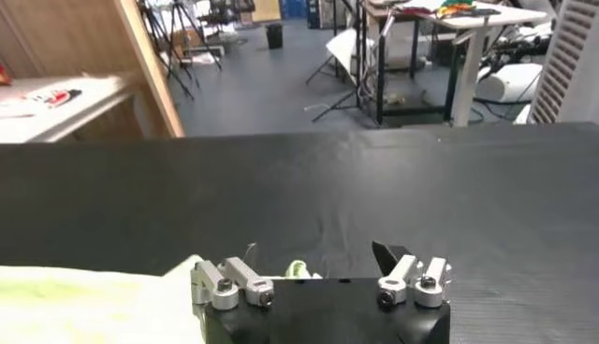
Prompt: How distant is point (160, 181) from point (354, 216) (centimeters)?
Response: 31

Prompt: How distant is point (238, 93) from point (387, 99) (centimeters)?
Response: 160

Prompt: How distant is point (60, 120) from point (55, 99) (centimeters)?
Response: 12

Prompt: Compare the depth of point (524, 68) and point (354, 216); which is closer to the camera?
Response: point (354, 216)

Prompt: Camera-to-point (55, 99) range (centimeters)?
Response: 89

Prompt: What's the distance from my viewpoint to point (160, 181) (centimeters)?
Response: 48

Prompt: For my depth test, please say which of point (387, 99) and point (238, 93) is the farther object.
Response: point (238, 93)

